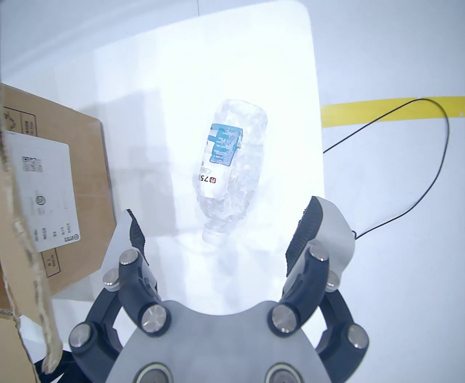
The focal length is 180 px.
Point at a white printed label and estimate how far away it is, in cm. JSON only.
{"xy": [41, 161], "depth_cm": 17.7}
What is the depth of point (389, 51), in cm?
74.3
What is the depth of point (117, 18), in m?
0.877
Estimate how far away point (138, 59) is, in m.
0.261
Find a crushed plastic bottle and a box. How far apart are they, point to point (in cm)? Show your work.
Crushed plastic bottle: pixel (233, 155), depth ≈ 20.3 cm
Box: pixel (60, 266), depth ≈ 19.4 cm
Gap in the image plane ≈ 23.5 cm
Depth gap = 20.3 - 19.4 = 0.9 cm
Distance = √(gap in the image plane² + depth gap²) = √(23.5² + 0.9²) = 23.5 cm
